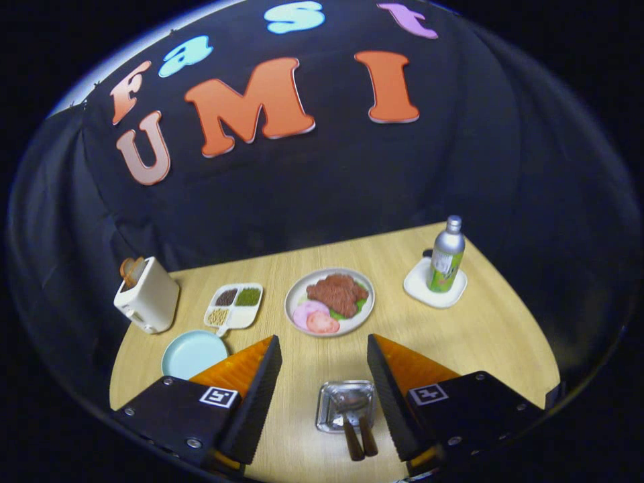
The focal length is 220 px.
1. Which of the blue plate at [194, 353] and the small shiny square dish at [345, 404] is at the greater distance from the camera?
the blue plate
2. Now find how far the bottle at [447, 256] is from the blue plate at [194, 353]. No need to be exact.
61 centimeters
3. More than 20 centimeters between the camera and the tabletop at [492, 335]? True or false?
true
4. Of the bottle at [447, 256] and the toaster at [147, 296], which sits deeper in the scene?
the toaster
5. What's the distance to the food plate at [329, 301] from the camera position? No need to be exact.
46 centimeters
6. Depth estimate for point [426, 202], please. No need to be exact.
67 centimeters
